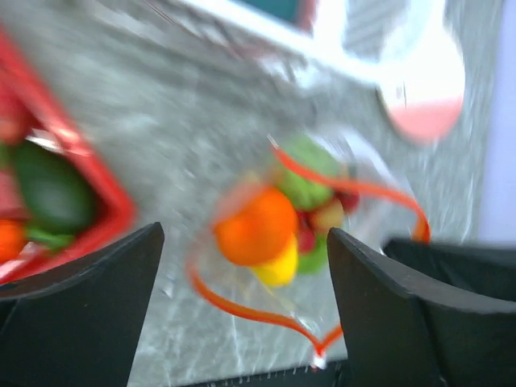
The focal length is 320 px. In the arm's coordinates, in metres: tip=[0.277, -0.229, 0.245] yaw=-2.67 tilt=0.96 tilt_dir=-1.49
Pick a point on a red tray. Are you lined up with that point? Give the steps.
Red tray: pixel (117, 218)
Where the gripper would land if lowered vertically: (153, 206)
Error right in the image ≈ -0.044 m
Error up in the image ≈ -0.005 m
Image right, in the arm's axes = (cos(yaw), sin(yaw)) = (cos(-2.67), sin(-2.67)) = (-0.891, -0.454)
Image up, in the arm's axes = (-sin(yaw), cos(yaw)) = (0.454, -0.891)
Move = error right × image right + error up × image up = -0.044 × (-0.891, -0.454) + (-0.005) × (0.454, -0.891) = (0.037, 0.024) m
Goal = tip + move = (0.277, -0.229) + (0.037, 0.024) = (0.314, -0.205) m
Length of the move = √(0.037² + 0.024²) = 0.044 m
Lined up (within 0.02 m)? 0.044 ≥ 0.02, so no
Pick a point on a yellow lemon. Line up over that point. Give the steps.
Yellow lemon: pixel (276, 273)
Where the gripper would land if lowered vertically: (153, 206)
Error right in the image ≈ 0.094 m
Error up in the image ≈ -0.058 m
Image right, in the arm's axes = (cos(yaw), sin(yaw)) = (cos(-2.67), sin(-2.67)) = (-0.891, -0.454)
Image up, in the arm's axes = (-sin(yaw), cos(yaw)) = (0.454, -0.891)
Move = error right × image right + error up × image up = 0.094 × (-0.891, -0.454) + (-0.058) × (0.454, -0.891) = (-0.110, 0.009) m
Goal = tip + move = (0.277, -0.229) + (-0.110, 0.009) = (0.167, -0.220) m
Length of the move = √((-0.110)² + 0.009²) = 0.110 m
Already lined up (within 0.02 m)? 0.110 ≥ 0.02, so no
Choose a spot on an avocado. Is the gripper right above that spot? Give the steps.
Avocado: pixel (61, 201)
Where the gripper would land if lowered vertically: (153, 206)
Error right in the image ≈ -0.085 m
Error up in the image ≈ 0.009 m
Image right, in the arm's axes = (cos(yaw), sin(yaw)) = (cos(-2.67), sin(-2.67)) = (-0.891, -0.454)
Image up, in the arm's axes = (-sin(yaw), cos(yaw)) = (0.454, -0.891)
Move = error right × image right + error up × image up = -0.085 × (-0.891, -0.454) + 0.009 × (0.454, -0.891) = (0.080, 0.031) m
Goal = tip + move = (0.277, -0.229) + (0.080, 0.031) = (0.357, -0.198) m
Length of the move = √(0.080² + 0.031²) = 0.086 m
Lined up (within 0.02 m)? 0.086 ≥ 0.02, so no
